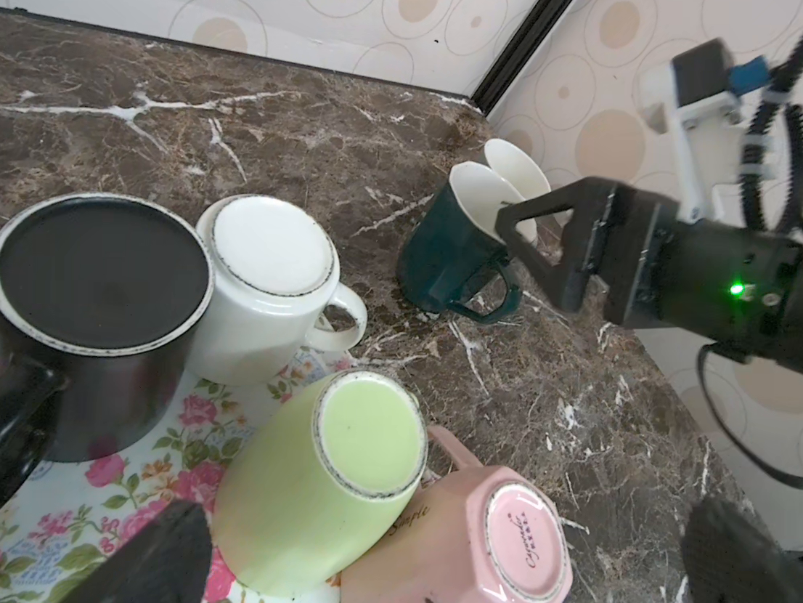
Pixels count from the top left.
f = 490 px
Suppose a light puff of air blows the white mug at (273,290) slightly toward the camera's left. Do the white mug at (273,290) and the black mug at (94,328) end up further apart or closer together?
closer together
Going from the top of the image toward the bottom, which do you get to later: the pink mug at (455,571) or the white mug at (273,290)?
the pink mug
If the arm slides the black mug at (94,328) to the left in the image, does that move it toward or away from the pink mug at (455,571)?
away from
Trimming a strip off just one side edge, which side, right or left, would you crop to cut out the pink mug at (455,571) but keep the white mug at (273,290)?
right
